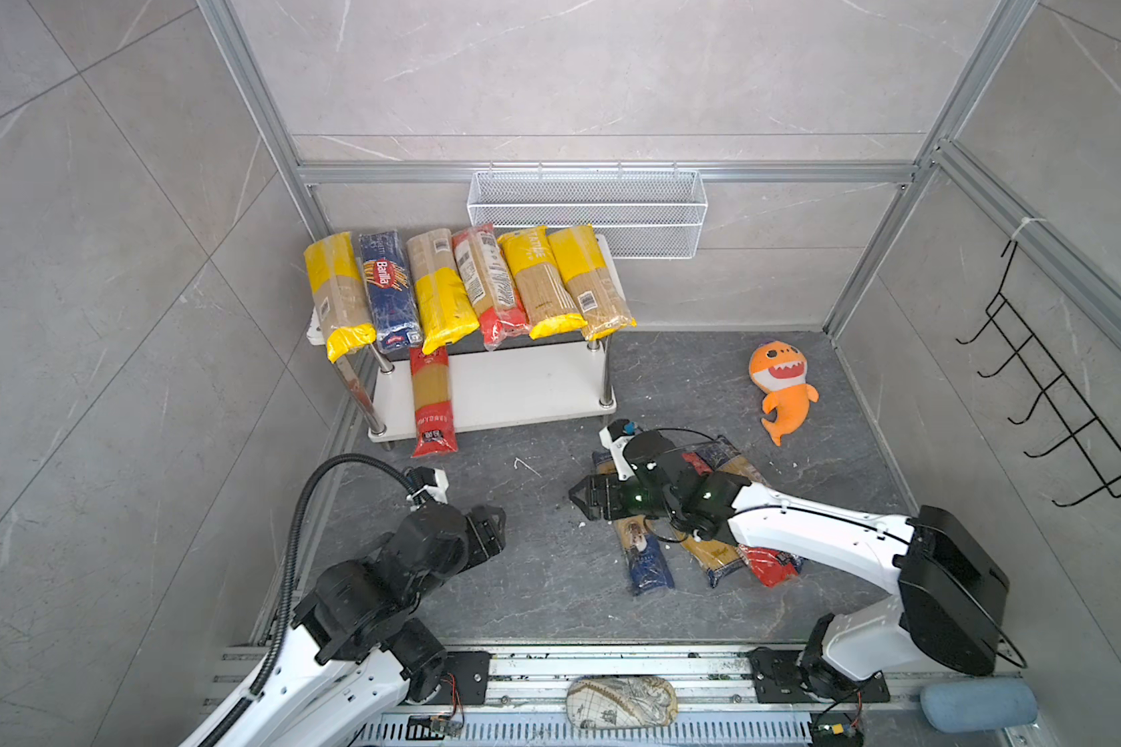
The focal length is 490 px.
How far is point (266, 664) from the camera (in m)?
0.444
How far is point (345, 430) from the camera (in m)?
1.073
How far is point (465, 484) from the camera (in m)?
0.961
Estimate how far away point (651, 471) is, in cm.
63.0
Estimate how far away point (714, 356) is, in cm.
118.5
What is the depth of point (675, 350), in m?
1.200
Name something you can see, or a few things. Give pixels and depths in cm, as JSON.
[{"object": "long yellow spaghetti bag", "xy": [347, 326], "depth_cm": 69.8}, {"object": "blue Barilla spaghetti box", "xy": [395, 316], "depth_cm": 70.9}, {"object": "yellow spaghetti bag with barcode", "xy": [599, 303], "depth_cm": 73.9}, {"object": "yellow wholewheat spaghetti bag", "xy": [542, 288], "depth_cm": 76.2}, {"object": "tan yellow pasta bag", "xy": [446, 311], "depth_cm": 72.9}]
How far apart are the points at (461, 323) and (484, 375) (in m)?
0.355
